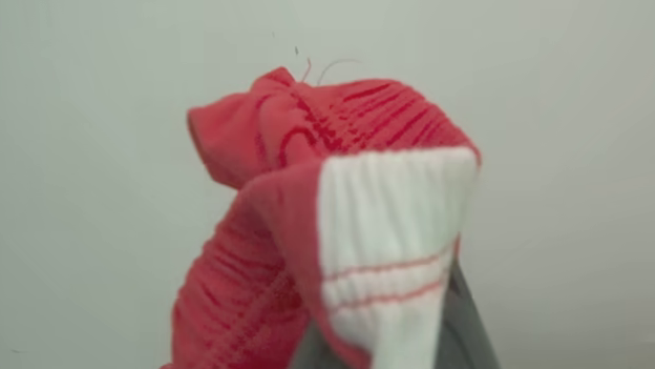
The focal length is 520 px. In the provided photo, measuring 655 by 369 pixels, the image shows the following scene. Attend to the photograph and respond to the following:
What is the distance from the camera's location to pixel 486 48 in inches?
23.45

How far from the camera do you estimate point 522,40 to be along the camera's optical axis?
59.2 cm

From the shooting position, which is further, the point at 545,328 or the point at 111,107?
the point at 545,328

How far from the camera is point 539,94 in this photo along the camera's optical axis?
0.612 metres

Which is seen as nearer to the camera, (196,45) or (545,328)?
(196,45)

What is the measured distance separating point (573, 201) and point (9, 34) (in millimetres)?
695

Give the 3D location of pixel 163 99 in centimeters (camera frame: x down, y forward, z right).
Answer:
(-9.7, 61.2, -18.3)

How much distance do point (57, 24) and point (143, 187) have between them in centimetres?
19.6

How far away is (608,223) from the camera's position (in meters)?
0.666

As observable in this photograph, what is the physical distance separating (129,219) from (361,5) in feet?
1.224

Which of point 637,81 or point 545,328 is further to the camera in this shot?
point 545,328

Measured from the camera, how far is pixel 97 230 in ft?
2.157

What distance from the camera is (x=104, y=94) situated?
0.610 meters

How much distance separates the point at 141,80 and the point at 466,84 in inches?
14.74

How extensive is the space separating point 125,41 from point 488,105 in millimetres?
422

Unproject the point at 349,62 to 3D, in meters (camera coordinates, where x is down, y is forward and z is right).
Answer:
(-0.143, 0.602, 0.026)

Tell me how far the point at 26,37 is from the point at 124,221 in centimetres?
22.5

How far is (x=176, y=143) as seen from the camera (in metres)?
0.627

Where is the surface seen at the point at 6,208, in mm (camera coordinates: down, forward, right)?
(28, 646, -367)

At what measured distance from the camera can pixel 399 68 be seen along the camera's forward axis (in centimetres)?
60.2

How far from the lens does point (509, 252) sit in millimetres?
681
